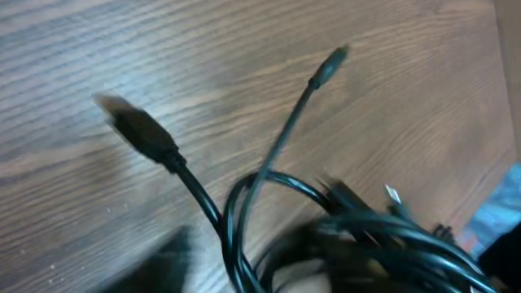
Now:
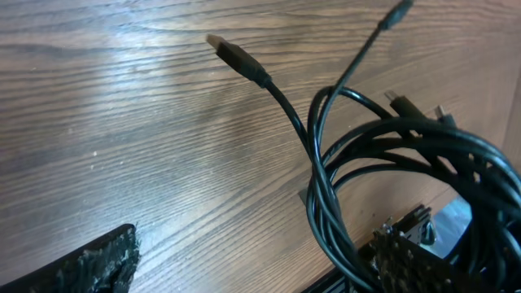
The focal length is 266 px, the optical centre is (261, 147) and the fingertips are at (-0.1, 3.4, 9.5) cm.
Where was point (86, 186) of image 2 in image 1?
out of view
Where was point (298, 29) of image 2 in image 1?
[241, 94]
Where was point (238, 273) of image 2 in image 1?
out of view
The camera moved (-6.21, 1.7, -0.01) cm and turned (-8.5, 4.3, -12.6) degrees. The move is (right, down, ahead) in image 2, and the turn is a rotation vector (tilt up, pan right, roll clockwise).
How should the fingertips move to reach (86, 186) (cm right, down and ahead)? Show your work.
Same point in image 1: out of view, so can't triangulate
Estimated depth ≈ 19.9 cm
Right of the camera ≈ -13.3 cm
Down from the camera ≈ 3.0 cm
From the fingertips = (right, down, depth) - fingertips = (-13.3, 3.0, 19.9) - (-0.1, 3.4, 9.5) = (-13.2, -0.4, 10.4) cm
Between the fingers? no
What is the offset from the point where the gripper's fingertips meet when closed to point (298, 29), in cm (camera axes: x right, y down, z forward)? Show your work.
Same point in image 1: (241, 94)
Lens distortion: small
Without the rotation = (241, 94) rotated by (8.5, -4.3, 12.6) degrees = (237, 46)
Shift in x = 237 - 298 = -61 px
Pixels from centre = 237 - 261 = -24 px
Depth = (focal length * move right - pixels from centre * move ahead) / shift = (266 * (-6.21) - (-24) * (-0.01)) / (-61) = (-1651.86 - 0.24) / (-61) = -1652.1 / (-61) = 27.1 cm
Right of the camera = (x - centre x) * depth / focal length = (298 - 261) * 27.1 / 266 = 3.8 cm
Down from the camera = (y - centre y) * depth / focal length = (29 - 147) * 27.1 / 266 = -12.0 cm
From the fingertips = (right, down, depth) - fingertips = (3.8, -12.0, 27.1) - (-0.1, 3.4, 9.5) = (3.9, -15.4, 17.6) cm
Between the fingers? no
